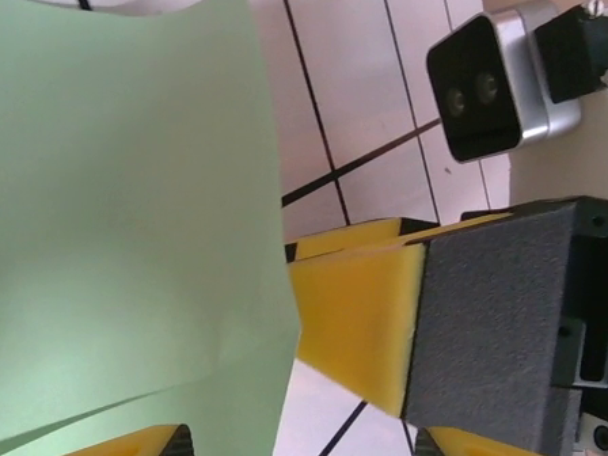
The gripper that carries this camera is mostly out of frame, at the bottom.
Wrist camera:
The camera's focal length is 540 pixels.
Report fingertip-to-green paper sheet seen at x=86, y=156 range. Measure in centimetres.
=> 9.8 cm
